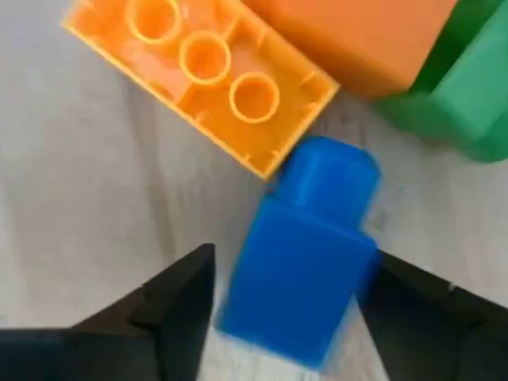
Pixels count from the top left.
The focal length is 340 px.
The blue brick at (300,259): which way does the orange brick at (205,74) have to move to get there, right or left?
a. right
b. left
a. right
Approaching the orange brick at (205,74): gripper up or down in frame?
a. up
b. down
a. up
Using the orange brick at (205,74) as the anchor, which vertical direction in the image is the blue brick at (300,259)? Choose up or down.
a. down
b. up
a. down
